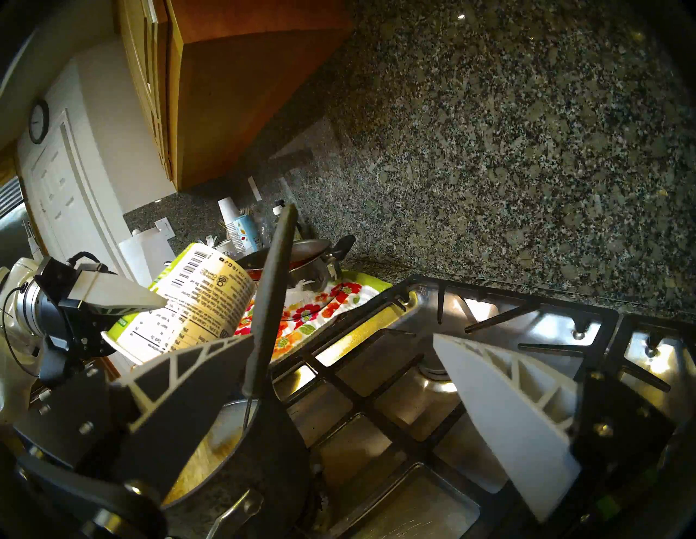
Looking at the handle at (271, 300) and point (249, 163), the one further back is point (249, 163).
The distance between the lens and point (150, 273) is 77 centimetres.
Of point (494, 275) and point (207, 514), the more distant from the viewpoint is point (494, 275).
